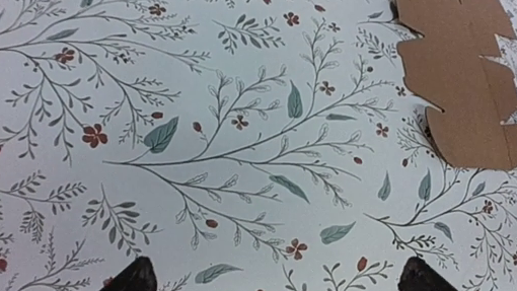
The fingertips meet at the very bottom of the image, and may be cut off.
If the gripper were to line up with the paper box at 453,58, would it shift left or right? Easy: right.
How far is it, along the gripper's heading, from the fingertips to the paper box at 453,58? The paper box at 453,58 is 312mm ahead.
